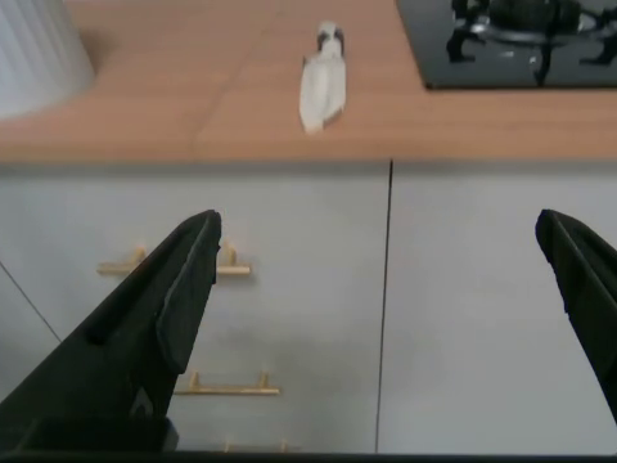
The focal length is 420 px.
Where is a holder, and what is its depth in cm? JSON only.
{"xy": [5, 57], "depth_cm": 33.7}
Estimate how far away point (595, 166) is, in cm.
34.8
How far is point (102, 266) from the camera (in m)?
0.44
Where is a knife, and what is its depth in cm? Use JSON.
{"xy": [324, 84], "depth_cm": 34.0}
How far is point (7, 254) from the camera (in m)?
0.43
